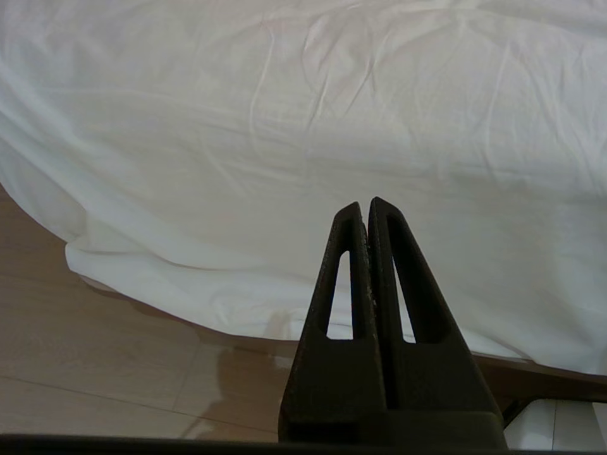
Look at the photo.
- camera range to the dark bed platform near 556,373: 41.7 cm
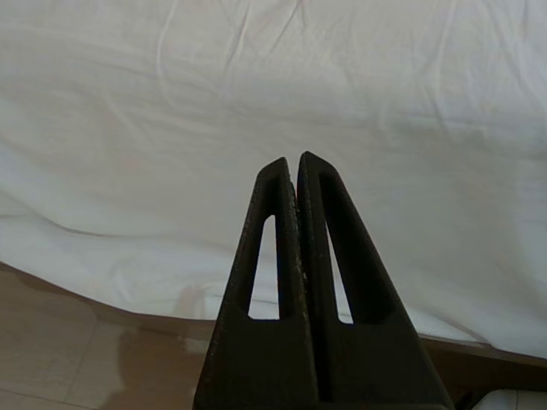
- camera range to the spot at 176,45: 33.1 cm
